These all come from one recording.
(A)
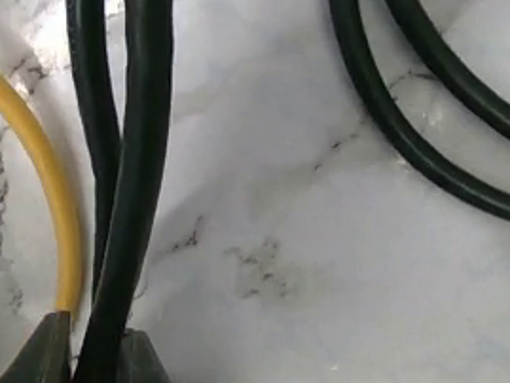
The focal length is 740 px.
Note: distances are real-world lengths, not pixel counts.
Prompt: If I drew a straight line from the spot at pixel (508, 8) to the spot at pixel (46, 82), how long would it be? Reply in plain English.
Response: They're about 91 mm apart.

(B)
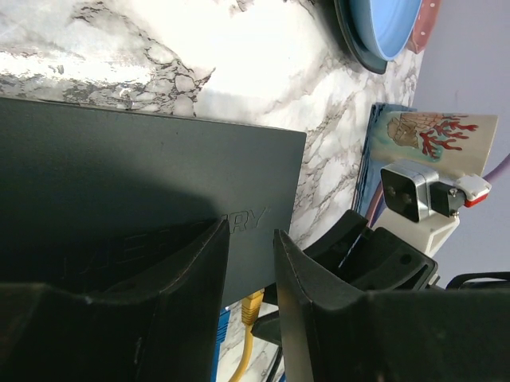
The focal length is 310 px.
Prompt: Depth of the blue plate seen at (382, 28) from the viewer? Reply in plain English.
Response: 321 mm or so.

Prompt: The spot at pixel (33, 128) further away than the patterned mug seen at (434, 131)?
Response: No

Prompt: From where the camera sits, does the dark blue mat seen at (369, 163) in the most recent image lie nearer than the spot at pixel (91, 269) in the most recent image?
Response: No

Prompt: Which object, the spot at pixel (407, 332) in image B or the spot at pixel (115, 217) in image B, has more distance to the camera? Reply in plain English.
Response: The spot at pixel (115, 217) in image B, I'd say.

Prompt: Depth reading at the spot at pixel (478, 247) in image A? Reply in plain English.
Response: I'd say 161 mm.

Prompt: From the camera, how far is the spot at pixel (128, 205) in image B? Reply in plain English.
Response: Depth: 111 mm.

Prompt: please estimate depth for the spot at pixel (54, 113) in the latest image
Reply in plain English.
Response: It's 85 mm away.

